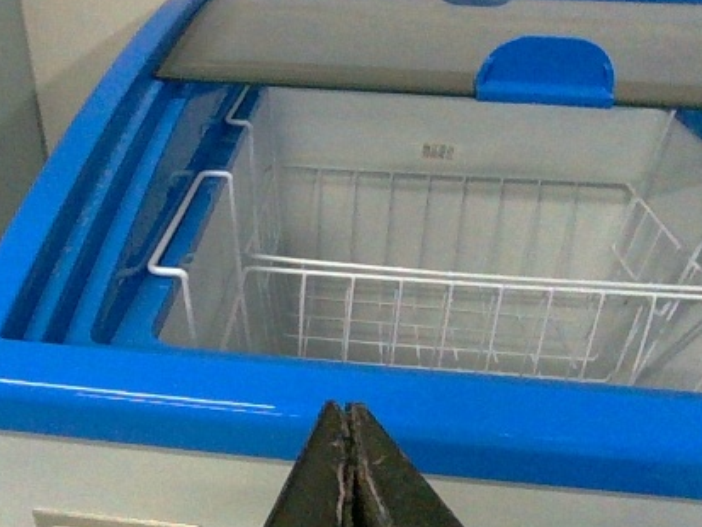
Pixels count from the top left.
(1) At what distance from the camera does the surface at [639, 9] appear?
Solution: 64.5 cm
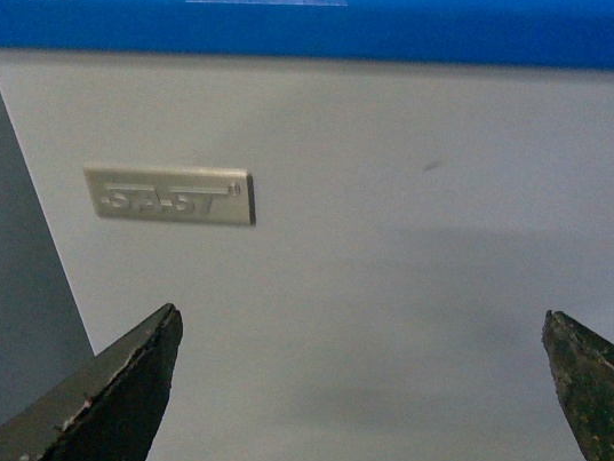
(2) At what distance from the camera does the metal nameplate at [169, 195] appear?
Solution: 21.7 cm
